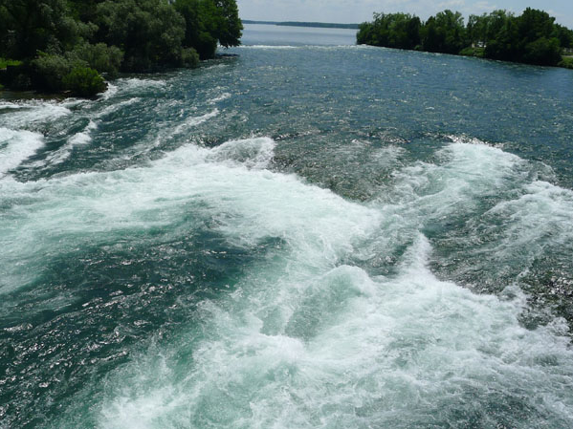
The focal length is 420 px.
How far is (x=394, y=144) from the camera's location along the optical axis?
3082cm

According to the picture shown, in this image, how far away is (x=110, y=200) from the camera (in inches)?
788

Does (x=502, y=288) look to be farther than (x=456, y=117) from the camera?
No

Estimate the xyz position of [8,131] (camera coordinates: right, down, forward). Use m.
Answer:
(-20.21, -6.05, 28.98)

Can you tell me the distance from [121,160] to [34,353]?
16732 mm

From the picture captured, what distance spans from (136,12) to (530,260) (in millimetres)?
61523

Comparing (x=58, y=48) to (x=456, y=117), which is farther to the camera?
(x=58, y=48)

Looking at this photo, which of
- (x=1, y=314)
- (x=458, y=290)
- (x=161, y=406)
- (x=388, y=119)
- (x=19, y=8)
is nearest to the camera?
(x=161, y=406)

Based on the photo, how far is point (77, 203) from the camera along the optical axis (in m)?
19.4

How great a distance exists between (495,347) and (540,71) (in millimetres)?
87836

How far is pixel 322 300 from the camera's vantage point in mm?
14118

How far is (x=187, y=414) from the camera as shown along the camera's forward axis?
970 centimetres

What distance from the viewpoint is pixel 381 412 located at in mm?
10265

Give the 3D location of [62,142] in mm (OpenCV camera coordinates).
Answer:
(-15561, -4986, 28075)

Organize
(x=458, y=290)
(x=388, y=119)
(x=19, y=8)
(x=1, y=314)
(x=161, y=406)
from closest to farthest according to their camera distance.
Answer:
(x=161, y=406), (x=1, y=314), (x=458, y=290), (x=388, y=119), (x=19, y=8)

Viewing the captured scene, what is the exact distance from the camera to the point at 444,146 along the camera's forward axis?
30660 mm

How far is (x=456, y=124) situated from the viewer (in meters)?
36.8

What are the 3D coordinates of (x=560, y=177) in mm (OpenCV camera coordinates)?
(15470, -2096, 25897)

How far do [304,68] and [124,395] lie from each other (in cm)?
6612

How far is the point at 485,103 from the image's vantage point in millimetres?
46356

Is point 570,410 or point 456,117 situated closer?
point 570,410

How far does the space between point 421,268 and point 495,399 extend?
6.05 metres

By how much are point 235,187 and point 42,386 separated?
13999 mm
